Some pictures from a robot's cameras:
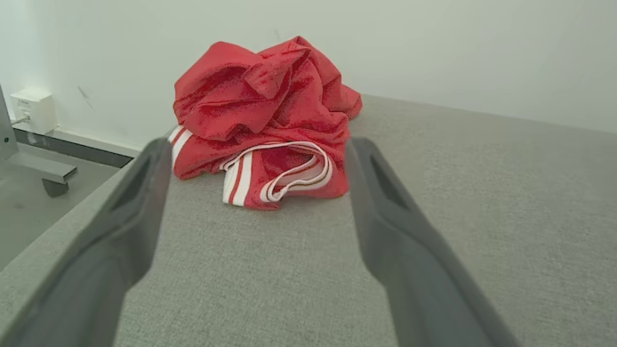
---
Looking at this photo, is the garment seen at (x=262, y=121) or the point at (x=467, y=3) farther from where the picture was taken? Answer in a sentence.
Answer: Of the pair the garment seen at (x=262, y=121) and the point at (x=467, y=3), the one farther out is the point at (x=467, y=3).
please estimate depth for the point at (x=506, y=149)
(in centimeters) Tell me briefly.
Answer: The point at (x=506, y=149) is at a depth of 43.2 cm.
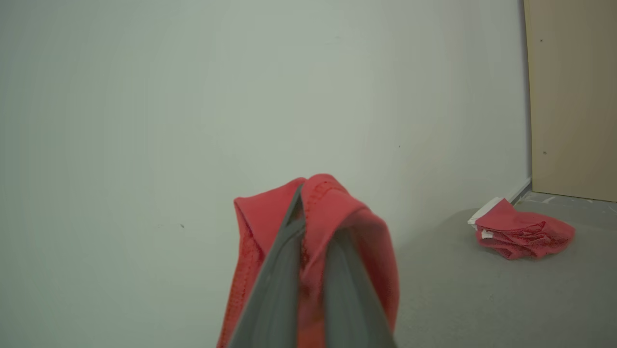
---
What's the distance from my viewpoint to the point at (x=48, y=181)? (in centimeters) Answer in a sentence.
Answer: The point at (x=48, y=181) has a depth from the camera of 32.6 cm.
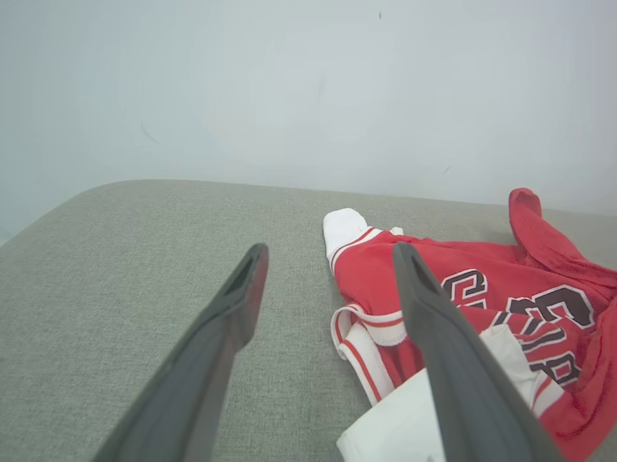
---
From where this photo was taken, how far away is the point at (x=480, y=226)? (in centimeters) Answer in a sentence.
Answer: The camera sees the point at (x=480, y=226) at a depth of 37.9 cm.
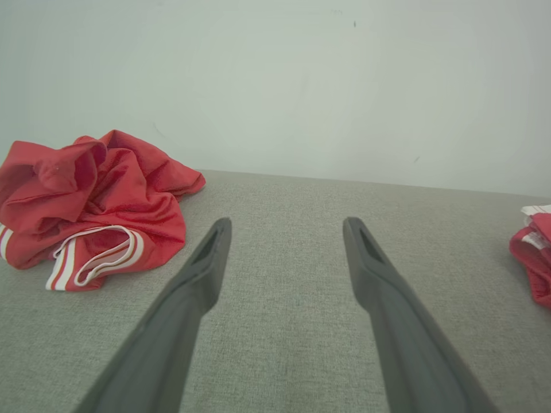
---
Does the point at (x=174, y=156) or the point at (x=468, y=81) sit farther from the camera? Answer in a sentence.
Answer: Comparing the point at (x=174, y=156) with the point at (x=468, y=81), the object at greater depth is the point at (x=174, y=156).
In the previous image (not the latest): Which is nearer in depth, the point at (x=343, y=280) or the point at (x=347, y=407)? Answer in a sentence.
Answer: Of the point at (x=343, y=280) and the point at (x=347, y=407), the camera is closer to the point at (x=347, y=407).
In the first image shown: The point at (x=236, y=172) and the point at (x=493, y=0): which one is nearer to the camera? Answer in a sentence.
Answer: Of the point at (x=493, y=0) and the point at (x=236, y=172), the one nearer the lens is the point at (x=236, y=172).
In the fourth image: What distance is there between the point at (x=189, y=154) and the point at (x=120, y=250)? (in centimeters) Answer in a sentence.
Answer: Going straight from the point at (x=189, y=154) to the point at (x=120, y=250) covers 42.6 cm.
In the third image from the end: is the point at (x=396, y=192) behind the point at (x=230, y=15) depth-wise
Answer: yes
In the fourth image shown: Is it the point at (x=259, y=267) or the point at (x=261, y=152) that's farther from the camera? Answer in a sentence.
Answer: When the point at (x=259, y=267) and the point at (x=261, y=152) are compared by camera distance, the farther is the point at (x=261, y=152).
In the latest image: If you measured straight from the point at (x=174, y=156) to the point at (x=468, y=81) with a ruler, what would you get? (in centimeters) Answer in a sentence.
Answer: The estimated distance from the point at (x=468, y=81) to the point at (x=174, y=156) is 62.1 cm.
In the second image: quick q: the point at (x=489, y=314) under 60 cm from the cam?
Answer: yes
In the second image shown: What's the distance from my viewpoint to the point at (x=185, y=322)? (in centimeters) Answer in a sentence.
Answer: Measured from the camera, the point at (x=185, y=322) is 42.1 cm away.
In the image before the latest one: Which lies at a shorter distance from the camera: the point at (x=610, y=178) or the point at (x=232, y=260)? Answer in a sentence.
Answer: The nearer to the camera, of the point at (x=610, y=178) and the point at (x=232, y=260), is the point at (x=232, y=260).
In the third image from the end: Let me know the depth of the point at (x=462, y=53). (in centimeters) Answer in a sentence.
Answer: In camera coordinates, the point at (x=462, y=53) has a depth of 78.2 cm.
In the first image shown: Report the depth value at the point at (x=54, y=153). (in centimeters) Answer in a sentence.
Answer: Relative to the camera, the point at (x=54, y=153) sits at a depth of 97.4 cm.
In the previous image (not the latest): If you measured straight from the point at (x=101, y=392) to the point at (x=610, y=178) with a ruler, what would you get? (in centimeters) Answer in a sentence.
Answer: The point at (x=610, y=178) lies at a distance from the point at (x=101, y=392) of about 88.0 cm.
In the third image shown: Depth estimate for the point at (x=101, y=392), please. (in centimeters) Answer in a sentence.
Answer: The distance between the lens and the point at (x=101, y=392) is 19.1 cm.
